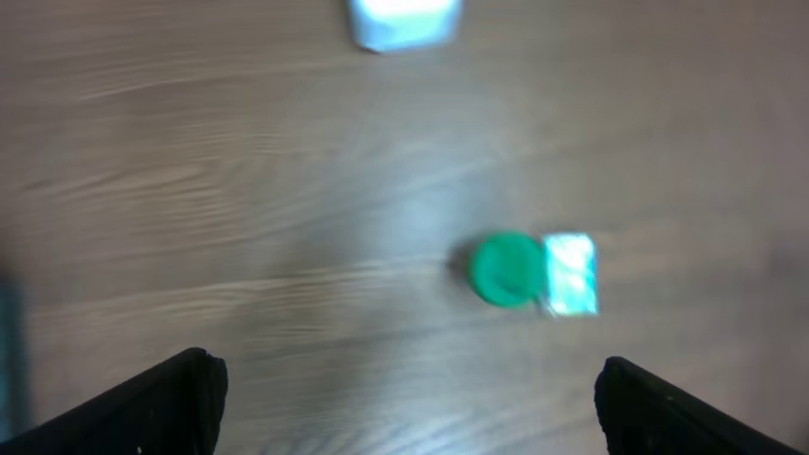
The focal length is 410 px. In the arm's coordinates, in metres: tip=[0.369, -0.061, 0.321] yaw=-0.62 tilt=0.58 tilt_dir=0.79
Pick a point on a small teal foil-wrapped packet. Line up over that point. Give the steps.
Small teal foil-wrapped packet: pixel (569, 301)
Spot straight below the gripper: (370, 297)
Gap right in the image ≈ 0.199 m
Gap up in the image ≈ -0.002 m
Image right, in the arm's axes = (cos(yaw), sin(yaw)) = (cos(-0.62), sin(-0.62)) = (0.814, -0.581)
Image up, in the arm's axes = (-sin(yaw), cos(yaw)) = (0.581, 0.814)
Move = gap right · image right + gap up · image up = 0.199 · (0.814, -0.581) + (-0.002) · (0.581, 0.814) = (0.161, -0.117) m
Goal = tip + move = (0.369, -0.061) + (0.161, -0.117) = (0.530, -0.178) m
Distance to move = √(0.161² + (-0.117)²) = 0.199 m
Lined up before the move (within 0.02 m)? 0.199 ≥ 0.02, so no
